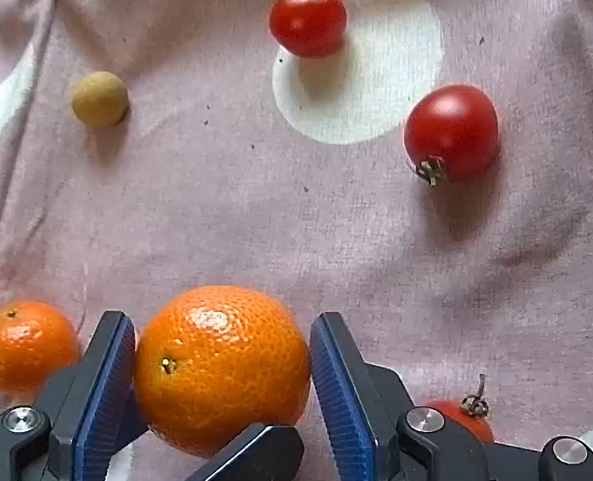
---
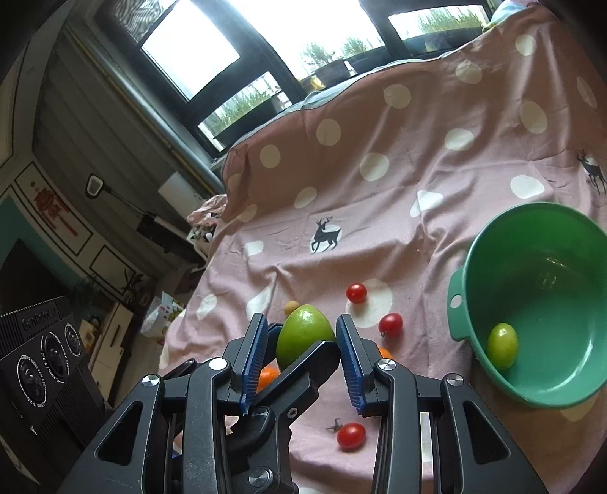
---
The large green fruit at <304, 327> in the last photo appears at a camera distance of 11.9 cm.
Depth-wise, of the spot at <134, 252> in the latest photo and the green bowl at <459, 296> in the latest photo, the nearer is the green bowl at <459, 296> in the latest photo.
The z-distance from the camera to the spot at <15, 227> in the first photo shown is 20.8 cm.
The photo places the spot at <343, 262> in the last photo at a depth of 34.8 cm.
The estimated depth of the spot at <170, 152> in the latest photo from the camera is 106.5 cm.
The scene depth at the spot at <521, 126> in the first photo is 13.5 cm.
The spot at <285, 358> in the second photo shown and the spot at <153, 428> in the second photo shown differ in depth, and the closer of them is the spot at <153, 428> in the second photo shown.
